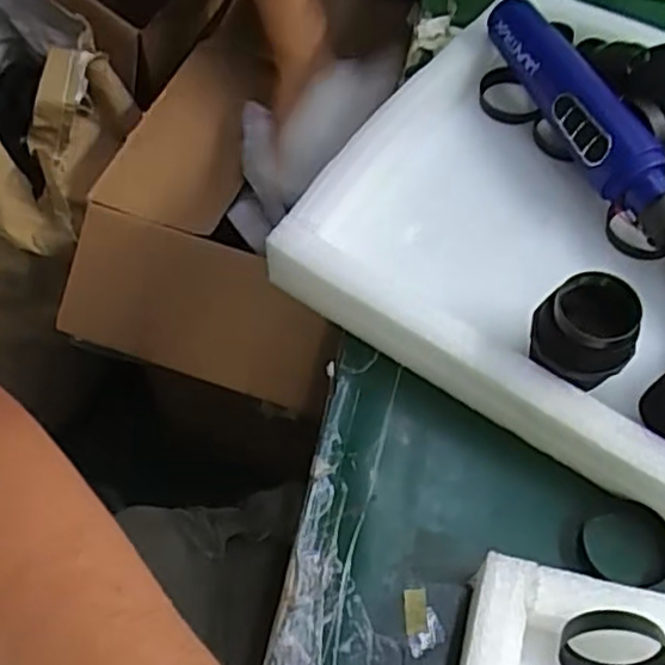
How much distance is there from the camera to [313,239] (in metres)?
0.413

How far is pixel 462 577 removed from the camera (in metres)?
0.364

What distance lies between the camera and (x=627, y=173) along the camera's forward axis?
1.425ft

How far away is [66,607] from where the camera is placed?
217 millimetres

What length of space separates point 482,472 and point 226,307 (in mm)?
391

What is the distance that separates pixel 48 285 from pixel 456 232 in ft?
1.832

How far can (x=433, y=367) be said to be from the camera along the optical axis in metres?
0.406

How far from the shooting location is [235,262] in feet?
2.337

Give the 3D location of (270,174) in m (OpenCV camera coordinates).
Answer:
(-0.055, -0.139, 0.666)

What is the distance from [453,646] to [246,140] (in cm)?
55.5

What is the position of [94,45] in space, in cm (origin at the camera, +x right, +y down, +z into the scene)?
(-29.3, -35.3, 92.9)

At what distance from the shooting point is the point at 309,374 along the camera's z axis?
2.219 ft

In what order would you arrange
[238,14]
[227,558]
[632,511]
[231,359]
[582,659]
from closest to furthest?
[582,659]
[632,511]
[227,558]
[231,359]
[238,14]

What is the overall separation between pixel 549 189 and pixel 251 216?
339mm

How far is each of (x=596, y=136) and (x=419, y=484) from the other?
0.229m

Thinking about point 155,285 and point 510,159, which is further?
point 155,285

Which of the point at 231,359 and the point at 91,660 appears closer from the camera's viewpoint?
the point at 91,660

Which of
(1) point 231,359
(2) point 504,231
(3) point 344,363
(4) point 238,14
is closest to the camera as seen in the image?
(3) point 344,363

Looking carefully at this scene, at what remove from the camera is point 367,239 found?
1.407 ft

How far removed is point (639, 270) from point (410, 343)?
15.9 cm

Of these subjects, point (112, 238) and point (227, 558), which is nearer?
point (227, 558)

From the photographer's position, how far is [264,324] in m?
0.707

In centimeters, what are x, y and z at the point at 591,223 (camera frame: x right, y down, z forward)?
(16.1, -6.7, 47.5)
